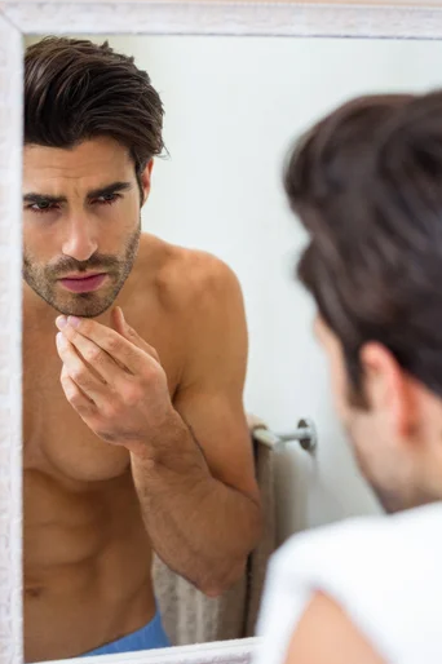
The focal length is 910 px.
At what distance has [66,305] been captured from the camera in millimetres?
966

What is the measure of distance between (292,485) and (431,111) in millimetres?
562

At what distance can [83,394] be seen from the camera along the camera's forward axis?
38.4 inches

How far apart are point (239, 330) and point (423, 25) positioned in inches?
16.0

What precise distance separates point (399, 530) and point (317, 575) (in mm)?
62

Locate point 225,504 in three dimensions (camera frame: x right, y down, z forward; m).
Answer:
(0.01, 0.20, 1.04)

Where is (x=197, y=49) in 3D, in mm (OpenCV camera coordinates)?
(-26, -303, 975)

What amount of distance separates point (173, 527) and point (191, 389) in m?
0.16

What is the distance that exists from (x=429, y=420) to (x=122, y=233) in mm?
456

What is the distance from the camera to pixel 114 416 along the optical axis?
99cm

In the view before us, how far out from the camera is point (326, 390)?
1051mm

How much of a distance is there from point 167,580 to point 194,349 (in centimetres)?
27

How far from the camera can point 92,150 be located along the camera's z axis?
3.08 ft

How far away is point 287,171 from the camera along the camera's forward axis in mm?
664

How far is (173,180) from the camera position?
97 cm

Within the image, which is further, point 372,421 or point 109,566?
point 109,566

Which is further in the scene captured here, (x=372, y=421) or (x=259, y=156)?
(x=259, y=156)

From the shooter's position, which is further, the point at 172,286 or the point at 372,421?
the point at 172,286

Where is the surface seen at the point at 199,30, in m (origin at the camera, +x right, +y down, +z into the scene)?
(-0.02, -0.32, 0.97)

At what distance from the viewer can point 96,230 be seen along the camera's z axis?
96 cm

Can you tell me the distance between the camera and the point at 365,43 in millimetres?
1025
